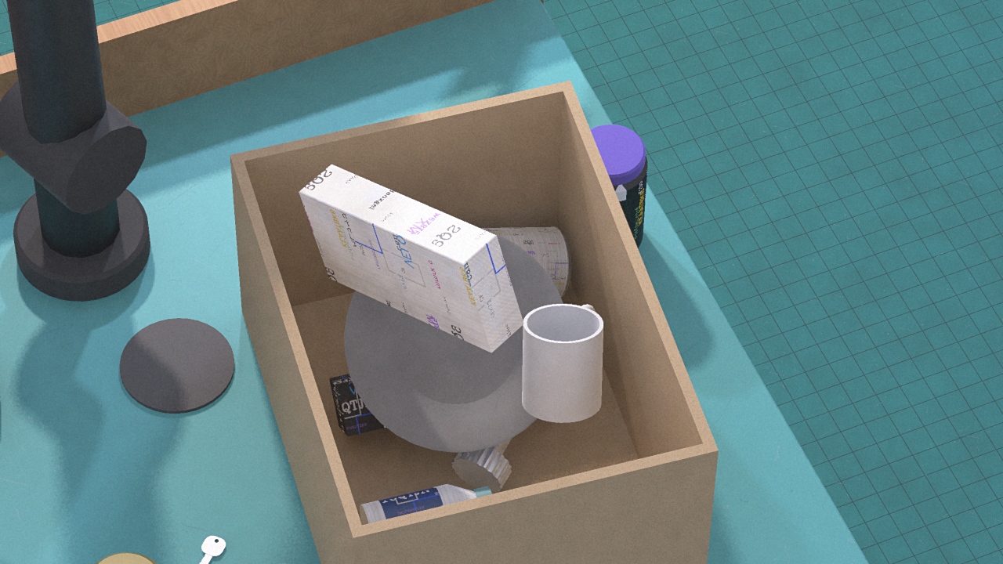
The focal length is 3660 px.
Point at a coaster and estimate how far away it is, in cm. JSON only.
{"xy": [177, 366], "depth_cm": 321.6}
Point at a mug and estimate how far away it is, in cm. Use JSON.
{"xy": [562, 363], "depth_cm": 301.4}
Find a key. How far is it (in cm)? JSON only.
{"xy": [212, 548], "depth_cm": 310.3}
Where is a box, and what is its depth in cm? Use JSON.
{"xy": [412, 258], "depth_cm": 296.6}
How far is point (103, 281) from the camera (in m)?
3.243
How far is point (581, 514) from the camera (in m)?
2.922
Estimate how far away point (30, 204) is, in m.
3.284
